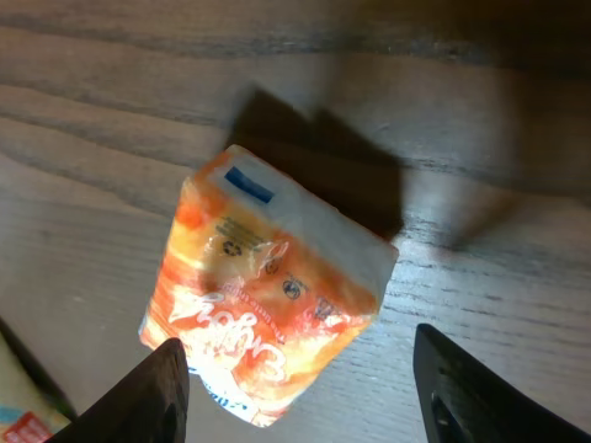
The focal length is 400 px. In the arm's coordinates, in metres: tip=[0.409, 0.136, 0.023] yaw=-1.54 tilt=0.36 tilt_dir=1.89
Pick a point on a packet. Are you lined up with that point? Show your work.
Packet: pixel (275, 272)
Where the gripper would land: (291, 360)
Gap right in the picture ≈ -0.005 m
Gap up in the picture ≈ 0.022 m
Picture right, in the arm's axes = (cos(yaw), sin(yaw)) = (cos(-1.54), sin(-1.54)) = (0.031, -1.000)
Picture up, in the arm's axes = (-sin(yaw), cos(yaw)) = (1.000, 0.031)
Move = gap right × picture right + gap up × picture up = -0.005 × (0.031, -1.000) + 0.022 × (1.000, 0.031) = (0.022, 0.006) m
Goal = tip + move = (0.409, 0.136) + (0.022, 0.006) = (0.431, 0.142) m
Length of the move = √(0.022² + 0.006²) = 0.023 m
Lined up (within 0.02 m)? 0.023 ≥ 0.02, so no
